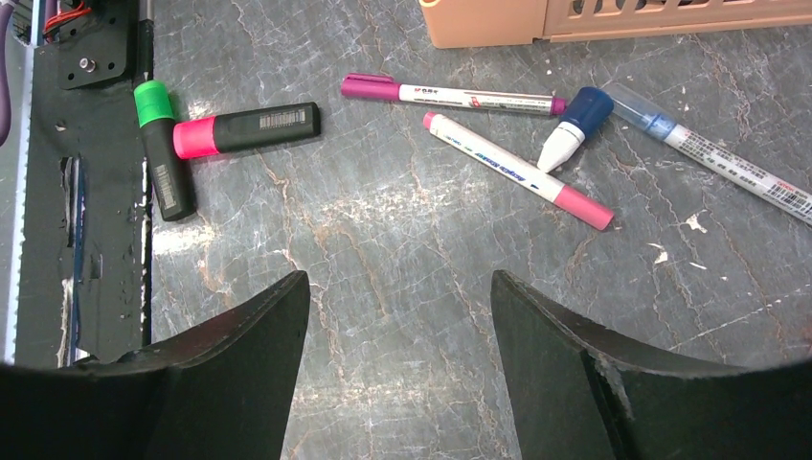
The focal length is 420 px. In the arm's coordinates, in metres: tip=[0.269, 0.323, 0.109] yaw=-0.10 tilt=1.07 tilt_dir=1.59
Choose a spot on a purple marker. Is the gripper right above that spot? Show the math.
Purple marker: pixel (376, 86)
Where the gripper would land: (437, 287)
Error right in the image ≈ -0.036 m
Error up in the image ≈ 0.127 m
Image right, in the arm's axes = (cos(yaw), sin(yaw)) = (cos(-0.10), sin(-0.10)) = (0.995, -0.100)
Image up, in the arm's axes = (-sin(yaw), cos(yaw)) = (0.100, 0.995)
Move = error right · image right + error up · image up = -0.036 · (0.995, -0.100) + 0.127 · (0.100, 0.995) = (-0.023, 0.130) m
Target = tip + move = (0.269, 0.323) + (-0.023, 0.130) = (0.246, 0.453) m
Distance to move = √((-0.023)² + 0.130²) = 0.132 m
Lined up (within 0.02 m)? 0.132 ≥ 0.02, so no
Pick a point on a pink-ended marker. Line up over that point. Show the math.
Pink-ended marker: pixel (472, 144)
Where the gripper would land: (437, 287)
Error right in the image ≈ 0.024 m
Error up in the image ≈ 0.083 m
Image right, in the arm's axes = (cos(yaw), sin(yaw)) = (cos(-0.10), sin(-0.10)) = (0.995, -0.100)
Image up, in the arm's axes = (-sin(yaw), cos(yaw)) = (0.100, 0.995)
Move = error right · image right + error up · image up = 0.024 · (0.995, -0.100) + 0.083 · (0.100, 0.995) = (0.032, 0.080) m
Target = tip + move = (0.269, 0.323) + (0.032, 0.080) = (0.301, 0.403) m
Distance to move = √(0.032² + 0.080²) = 0.086 m
Lined up before moving (within 0.02 m)? 0.086 ≥ 0.02, so no
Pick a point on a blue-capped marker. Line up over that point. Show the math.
Blue-capped marker: pixel (587, 112)
Where the gripper would land: (437, 287)
Error right in the image ≈ 0.086 m
Error up in the image ≈ 0.092 m
Image right, in the arm's axes = (cos(yaw), sin(yaw)) = (cos(-0.10), sin(-0.10)) = (0.995, -0.100)
Image up, in the arm's axes = (-sin(yaw), cos(yaw)) = (0.100, 0.995)
Move = error right · image right + error up · image up = 0.086 · (0.995, -0.100) + 0.092 · (0.100, 0.995) = (0.095, 0.083) m
Target = tip + move = (0.269, 0.323) + (0.095, 0.083) = (0.364, 0.406) m
Distance to move = √(0.095² + 0.083²) = 0.126 m
Lined up before moving (within 0.02 m)? 0.126 ≥ 0.02, so no
